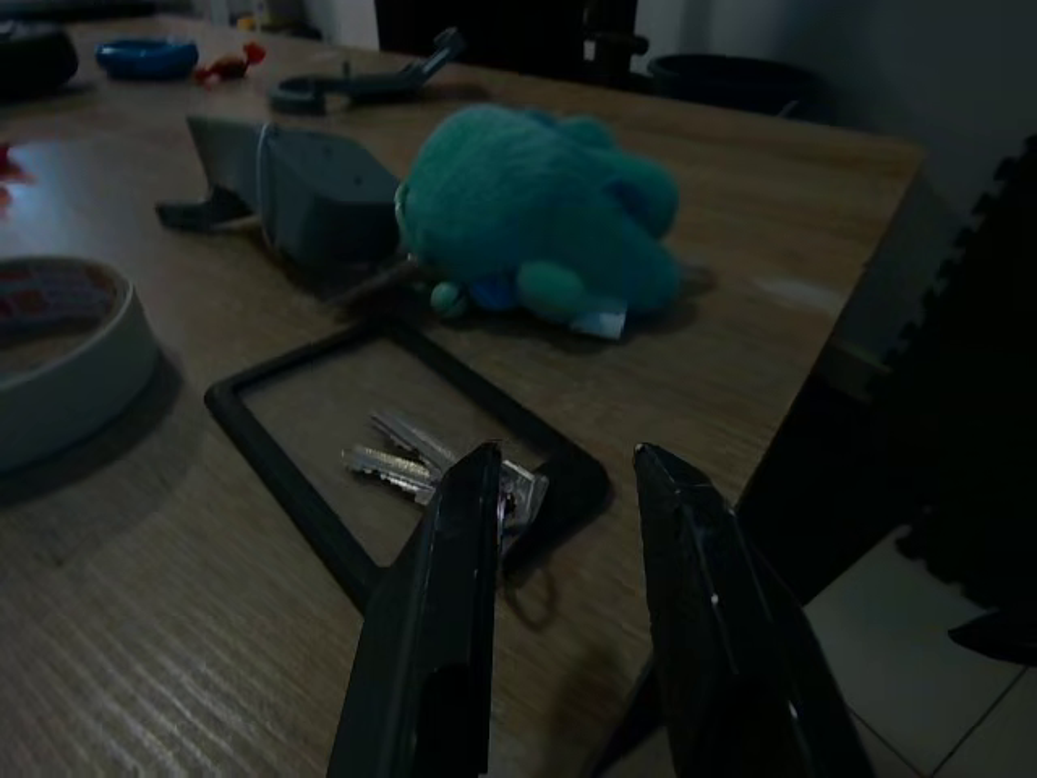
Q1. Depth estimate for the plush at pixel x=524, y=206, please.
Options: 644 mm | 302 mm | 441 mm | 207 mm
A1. 207 mm

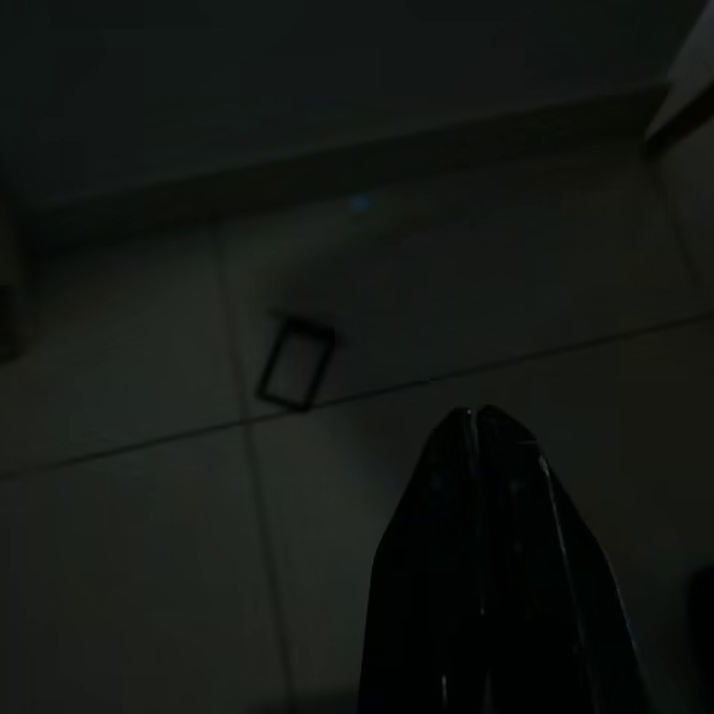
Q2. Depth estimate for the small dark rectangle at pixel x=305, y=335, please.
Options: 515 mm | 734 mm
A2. 734 mm

